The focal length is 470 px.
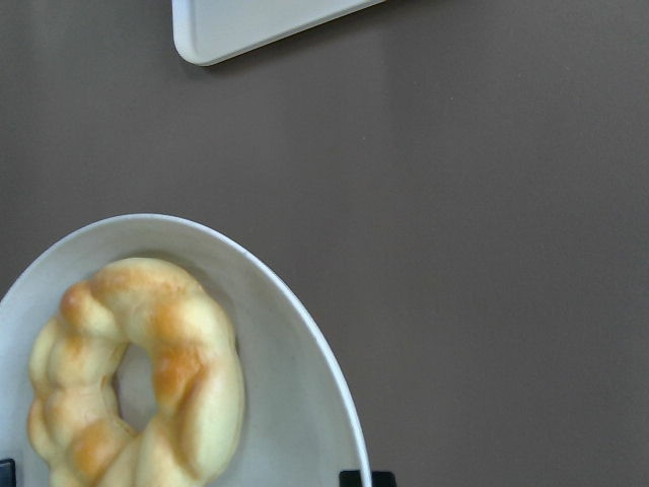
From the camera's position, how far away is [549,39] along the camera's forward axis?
0.28m

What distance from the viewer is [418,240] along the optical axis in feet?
0.98

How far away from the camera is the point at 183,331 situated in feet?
0.55

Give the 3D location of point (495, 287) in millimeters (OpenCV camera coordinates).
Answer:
(101, 27, 279)

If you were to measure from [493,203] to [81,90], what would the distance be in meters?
0.38

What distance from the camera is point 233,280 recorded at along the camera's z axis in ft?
0.58

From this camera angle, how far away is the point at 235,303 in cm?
17.8

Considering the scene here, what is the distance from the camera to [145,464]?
158 mm

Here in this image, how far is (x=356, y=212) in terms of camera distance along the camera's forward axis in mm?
317

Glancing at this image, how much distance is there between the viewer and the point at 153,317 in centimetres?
16.9

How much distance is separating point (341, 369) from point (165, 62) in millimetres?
291

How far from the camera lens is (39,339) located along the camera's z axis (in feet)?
0.60

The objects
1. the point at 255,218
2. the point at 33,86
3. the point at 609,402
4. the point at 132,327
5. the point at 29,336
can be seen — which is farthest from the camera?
the point at 33,86

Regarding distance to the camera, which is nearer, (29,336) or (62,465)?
(62,465)

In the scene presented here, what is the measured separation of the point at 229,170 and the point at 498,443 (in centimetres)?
25.9

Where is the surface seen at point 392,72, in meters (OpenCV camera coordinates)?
(0.046, -0.115, 0.318)

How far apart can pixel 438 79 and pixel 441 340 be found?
0.17 m

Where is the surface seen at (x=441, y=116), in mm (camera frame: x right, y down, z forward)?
(75, -81, 302)

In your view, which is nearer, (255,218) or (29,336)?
(29,336)

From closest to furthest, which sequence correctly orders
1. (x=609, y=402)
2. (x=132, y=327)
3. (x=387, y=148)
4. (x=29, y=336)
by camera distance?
(x=132, y=327) < (x=29, y=336) < (x=609, y=402) < (x=387, y=148)

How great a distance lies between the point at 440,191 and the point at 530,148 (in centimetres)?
5.8

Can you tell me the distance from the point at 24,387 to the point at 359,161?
226 mm
